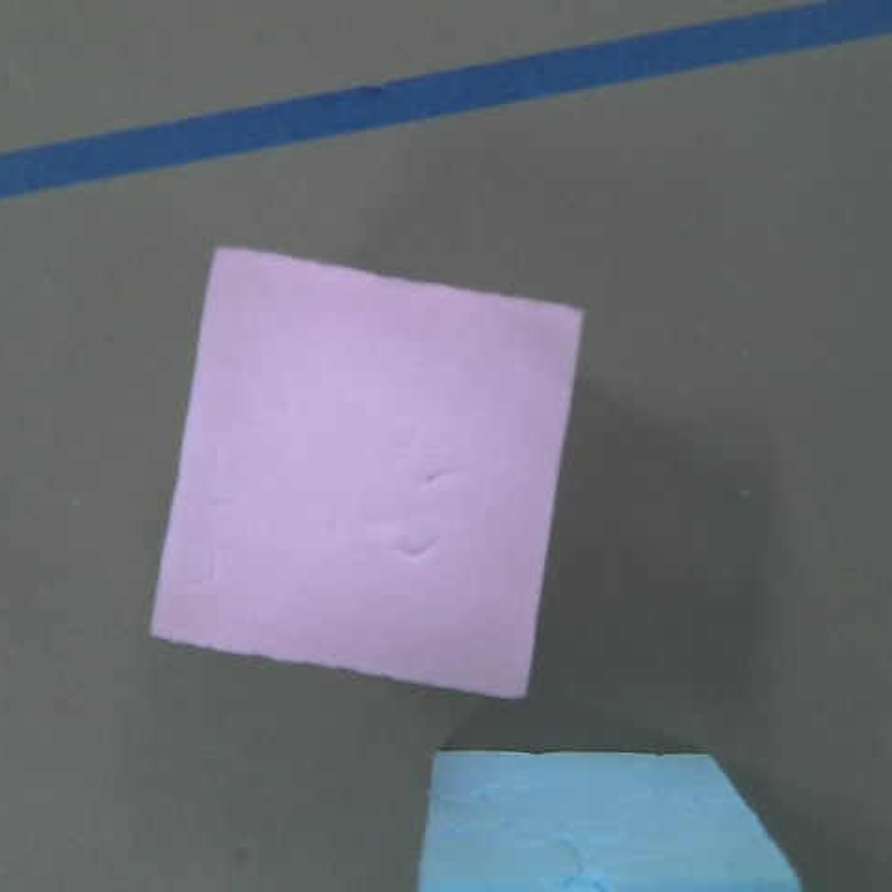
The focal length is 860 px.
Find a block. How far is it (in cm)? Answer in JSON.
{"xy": [361, 515], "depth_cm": 13.5}
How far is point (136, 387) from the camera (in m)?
0.193
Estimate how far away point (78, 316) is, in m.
0.193
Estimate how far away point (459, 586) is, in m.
0.136
